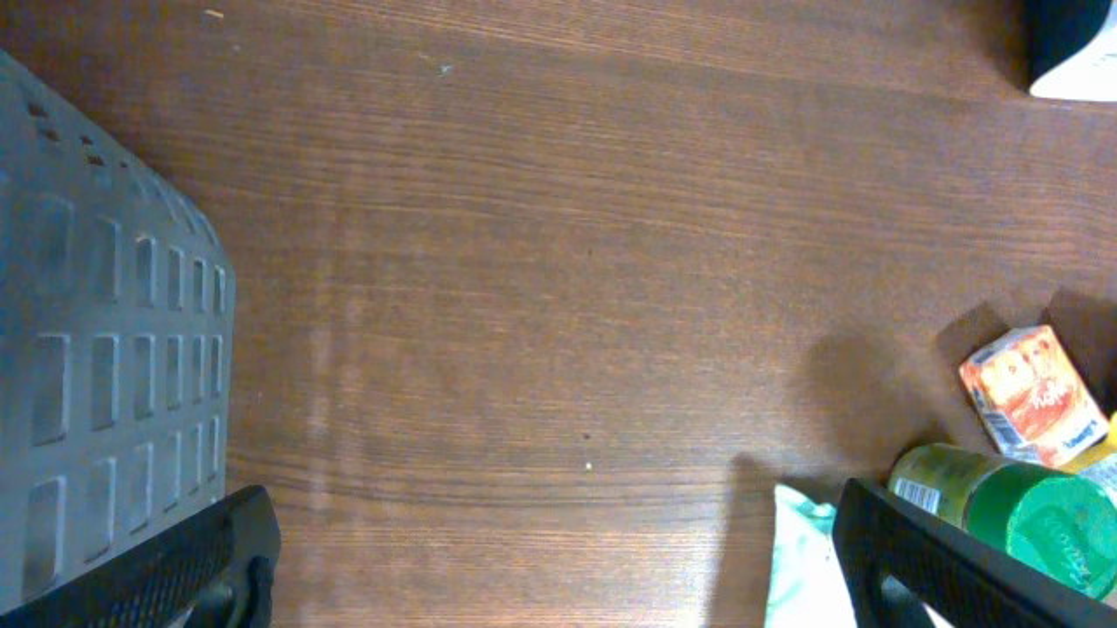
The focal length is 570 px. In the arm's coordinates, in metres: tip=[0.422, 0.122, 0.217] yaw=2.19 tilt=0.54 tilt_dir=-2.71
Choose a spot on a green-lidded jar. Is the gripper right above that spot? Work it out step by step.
Green-lidded jar: at (1037, 511)
Going straight down, the gripper lands at: (511, 403)
Error right in the image ≈ 0.250 m
Error up in the image ≈ -0.044 m
Image right, in the arm's axes = (cos(yaw), sin(yaw)) = (cos(2.19), sin(2.19)) = (-0.580, 0.814)
Image up, in the arm's axes = (-sin(yaw), cos(yaw)) = (-0.814, -0.580)
Move = error right * image right + error up * image up = 0.250 * (-0.580, 0.814) + (-0.044) * (-0.814, -0.580) = (-0.109, 0.229) m
Goal = tip + move = (0.422, 0.122) + (-0.109, 0.229) = (0.313, 0.351) m
Length of the move = sqrt((-0.109)^2 + 0.229^2) = 0.254 m
Lined up (within 0.02 m)? 0.254 >= 0.02, so no
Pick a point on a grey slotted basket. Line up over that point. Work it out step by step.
Grey slotted basket: at (117, 279)
Going straight down, the gripper lands at: (511, 403)
Error right in the image ≈ -0.132 m
Error up in the image ≈ 0.050 m
Image right, in the arm's axes = (cos(yaw), sin(yaw)) = (cos(2.19), sin(2.19)) = (-0.580, 0.814)
Image up, in the arm's axes = (-sin(yaw), cos(yaw)) = (-0.814, -0.580)
Move = error right * image right + error up * image up = -0.132 * (-0.580, 0.814) + 0.050 * (-0.814, -0.580) = (0.036, -0.136) m
Goal = tip + move = (0.422, 0.122) + (0.036, -0.136) = (0.458, -0.014) m
Length of the move = sqrt(0.036^2 + (-0.136)^2) = 0.141 m
Already lined up (within 0.02 m)? 0.141 >= 0.02, so no
